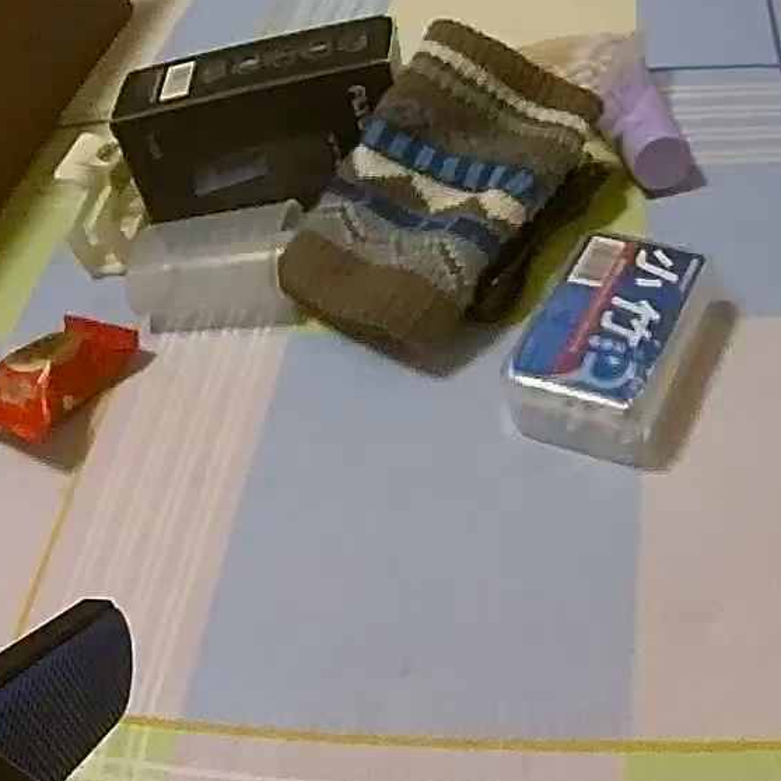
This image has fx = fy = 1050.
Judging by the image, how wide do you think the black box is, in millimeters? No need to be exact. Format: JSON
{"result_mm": 72}
